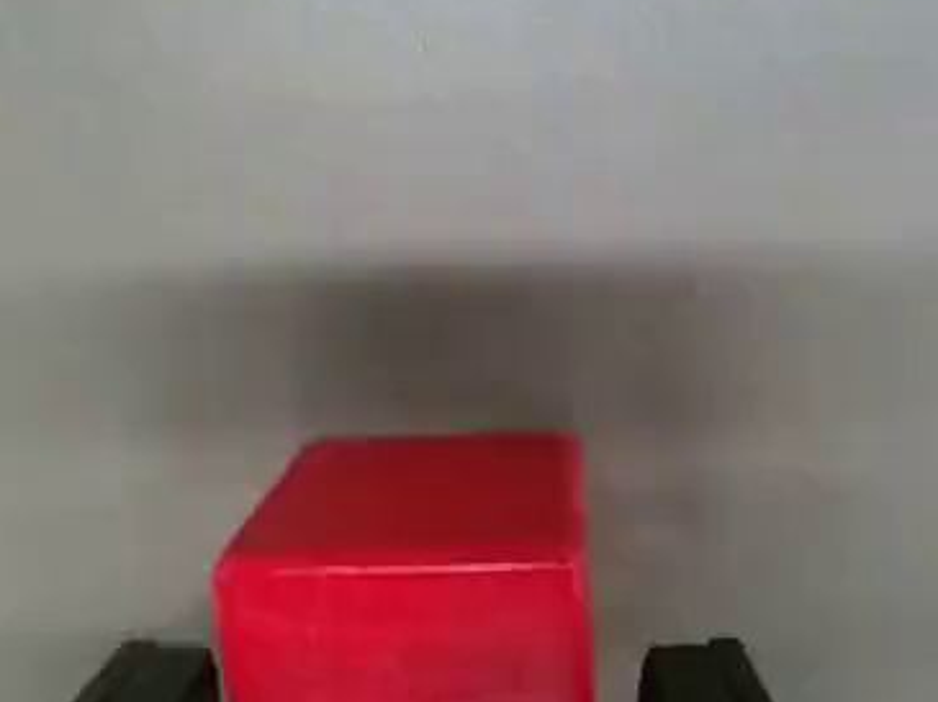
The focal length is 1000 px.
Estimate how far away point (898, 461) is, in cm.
17.0
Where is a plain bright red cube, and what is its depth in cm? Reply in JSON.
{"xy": [402, 595], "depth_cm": 12.1}
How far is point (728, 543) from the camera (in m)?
0.17
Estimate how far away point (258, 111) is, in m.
0.16
